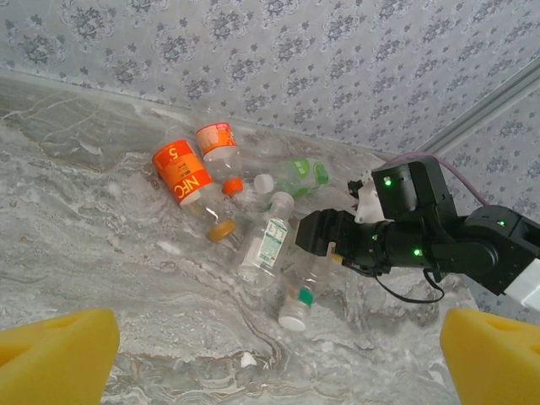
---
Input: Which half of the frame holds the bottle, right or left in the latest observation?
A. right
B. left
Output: B. left
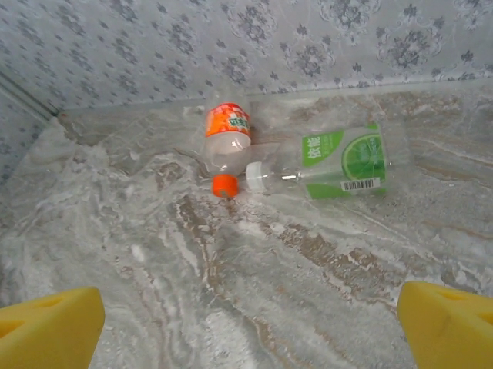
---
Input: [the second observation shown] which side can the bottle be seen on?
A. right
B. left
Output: A. right
